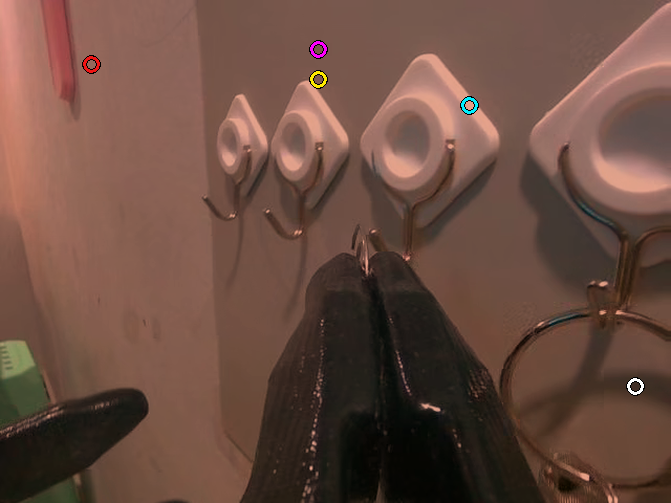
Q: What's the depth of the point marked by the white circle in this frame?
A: 3.9 inches
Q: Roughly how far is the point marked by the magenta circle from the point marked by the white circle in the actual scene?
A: 5.8 inches
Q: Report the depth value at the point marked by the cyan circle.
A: 4.6 inches
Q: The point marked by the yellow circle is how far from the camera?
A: 6.5 inches
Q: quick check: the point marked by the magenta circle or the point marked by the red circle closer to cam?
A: the point marked by the magenta circle
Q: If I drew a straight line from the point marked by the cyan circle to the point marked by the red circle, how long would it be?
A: 18.0 inches
